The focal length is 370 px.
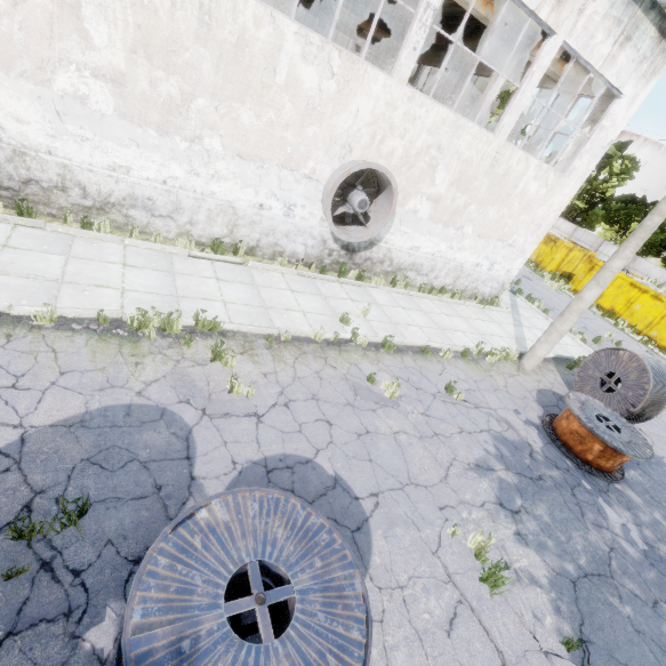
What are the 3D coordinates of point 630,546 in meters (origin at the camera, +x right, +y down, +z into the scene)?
(5.57, 4.02, 6.84)

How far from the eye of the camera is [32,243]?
7.28 m

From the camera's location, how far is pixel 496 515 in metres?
6.16

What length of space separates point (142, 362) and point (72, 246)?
386 centimetres

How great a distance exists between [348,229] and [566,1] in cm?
781

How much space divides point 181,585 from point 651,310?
29.3 m

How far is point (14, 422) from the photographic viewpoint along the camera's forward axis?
4329mm

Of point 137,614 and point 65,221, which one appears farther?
point 65,221

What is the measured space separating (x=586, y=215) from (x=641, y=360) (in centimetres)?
3440

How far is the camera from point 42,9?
6.46m

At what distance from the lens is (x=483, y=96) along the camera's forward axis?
13765 mm

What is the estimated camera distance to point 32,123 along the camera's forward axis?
7.28 metres

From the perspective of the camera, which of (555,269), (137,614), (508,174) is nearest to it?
(137,614)

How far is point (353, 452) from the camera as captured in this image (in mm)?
6057

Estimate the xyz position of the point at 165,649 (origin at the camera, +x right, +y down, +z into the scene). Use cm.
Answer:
(-123, 231, 258)

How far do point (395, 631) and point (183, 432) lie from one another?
3.62 meters

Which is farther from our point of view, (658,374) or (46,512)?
(658,374)

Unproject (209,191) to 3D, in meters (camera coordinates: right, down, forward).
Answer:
(-3.12, -3.56, 9.28)

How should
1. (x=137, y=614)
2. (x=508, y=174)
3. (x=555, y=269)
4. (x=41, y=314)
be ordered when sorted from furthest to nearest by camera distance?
(x=555, y=269) → (x=508, y=174) → (x=41, y=314) → (x=137, y=614)

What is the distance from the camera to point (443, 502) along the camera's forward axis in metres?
5.95

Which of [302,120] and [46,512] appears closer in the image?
[46,512]

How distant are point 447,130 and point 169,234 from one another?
8274mm

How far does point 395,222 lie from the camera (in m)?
12.0
